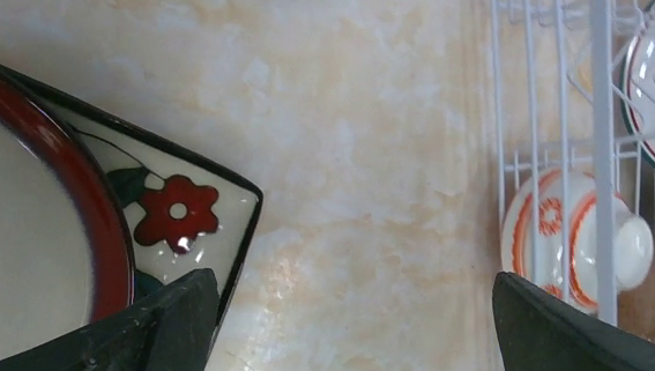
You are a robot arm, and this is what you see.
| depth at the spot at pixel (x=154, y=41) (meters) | 0.26 |
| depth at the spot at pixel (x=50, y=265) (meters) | 0.22 |
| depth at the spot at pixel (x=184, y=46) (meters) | 0.27 |
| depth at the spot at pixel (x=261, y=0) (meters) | 0.29 |
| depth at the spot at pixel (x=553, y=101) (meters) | 0.40 |
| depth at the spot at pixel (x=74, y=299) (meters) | 0.23 |
